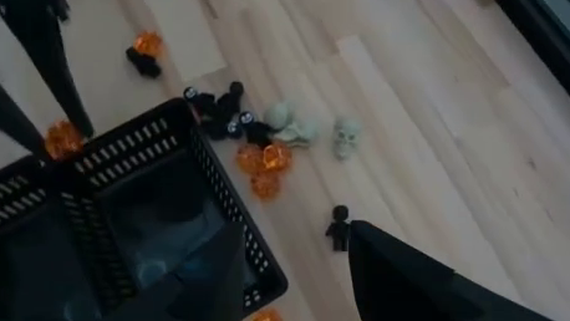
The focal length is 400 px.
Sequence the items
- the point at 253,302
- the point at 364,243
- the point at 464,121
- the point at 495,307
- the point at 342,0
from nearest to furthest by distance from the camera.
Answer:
the point at 495,307 < the point at 364,243 < the point at 253,302 < the point at 464,121 < the point at 342,0

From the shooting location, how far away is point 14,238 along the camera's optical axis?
302mm

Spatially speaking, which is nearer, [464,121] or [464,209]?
[464,209]

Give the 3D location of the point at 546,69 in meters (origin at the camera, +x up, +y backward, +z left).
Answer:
(0.080, -0.373, -0.230)

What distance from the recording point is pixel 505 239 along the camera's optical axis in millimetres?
320

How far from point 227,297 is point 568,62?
1.274 feet

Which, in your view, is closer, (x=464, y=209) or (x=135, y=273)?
(x=135, y=273)

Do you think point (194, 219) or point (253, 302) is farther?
point (194, 219)

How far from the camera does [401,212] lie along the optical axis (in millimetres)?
323

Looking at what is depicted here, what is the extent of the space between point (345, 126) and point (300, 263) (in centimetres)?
11.3

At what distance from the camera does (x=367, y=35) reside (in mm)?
379

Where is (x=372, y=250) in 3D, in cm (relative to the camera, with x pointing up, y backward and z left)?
(-1.9, -8.7, -1.8)

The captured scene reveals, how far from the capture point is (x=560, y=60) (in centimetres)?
36.1

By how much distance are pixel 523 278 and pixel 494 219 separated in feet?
0.151

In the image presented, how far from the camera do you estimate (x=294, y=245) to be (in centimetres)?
31.1

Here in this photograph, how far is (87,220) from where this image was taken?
0.934 feet

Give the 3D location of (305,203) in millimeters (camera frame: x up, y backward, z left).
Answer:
(-34, -322, -16)

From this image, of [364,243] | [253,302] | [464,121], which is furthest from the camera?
[464,121]

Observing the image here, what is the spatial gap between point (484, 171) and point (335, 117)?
12.7cm

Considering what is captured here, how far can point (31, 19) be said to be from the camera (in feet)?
0.617

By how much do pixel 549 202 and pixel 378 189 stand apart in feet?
0.438

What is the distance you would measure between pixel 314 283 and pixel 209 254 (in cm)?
23.4

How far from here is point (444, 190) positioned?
331 mm
